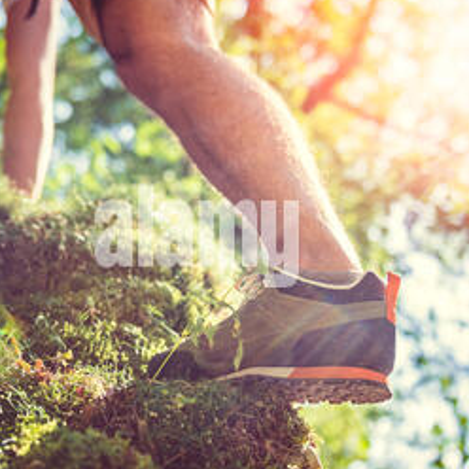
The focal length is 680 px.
The hiking shoe at (301,343) length? A rough figure will do. Tell me briefly.
28 cm, roughly.
How far does the hiking shoe at (301,343) lie from the point of view of this shot? A rough figure will do. Tell me briefly.
I'd say 77 cm.
